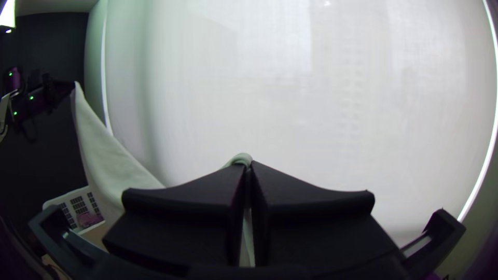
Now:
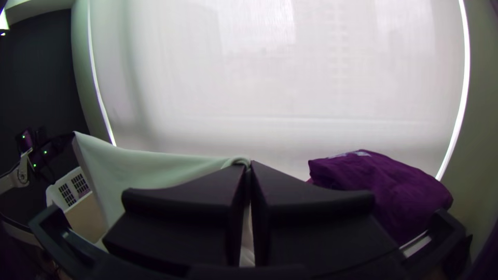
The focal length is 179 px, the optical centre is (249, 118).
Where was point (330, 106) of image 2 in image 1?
hidden
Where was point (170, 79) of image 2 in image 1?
[191, 138]
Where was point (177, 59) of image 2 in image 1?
[201, 119]
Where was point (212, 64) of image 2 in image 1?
[244, 138]
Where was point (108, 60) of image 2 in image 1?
[120, 88]
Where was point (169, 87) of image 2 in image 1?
[188, 146]
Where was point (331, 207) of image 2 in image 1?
on the gripper
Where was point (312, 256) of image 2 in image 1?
on the gripper
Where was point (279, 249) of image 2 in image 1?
on the gripper
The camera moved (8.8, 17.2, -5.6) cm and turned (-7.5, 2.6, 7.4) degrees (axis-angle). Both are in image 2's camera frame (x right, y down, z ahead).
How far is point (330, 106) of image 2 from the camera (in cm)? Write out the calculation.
Match in image 1: hidden, so can't triangulate
Estimated depth ~ 49.1 cm
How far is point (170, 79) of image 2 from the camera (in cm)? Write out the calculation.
Match in image 1: (191, 138)
Lens distortion: too large to triangulate
Estimated depth ~ 63.3 cm
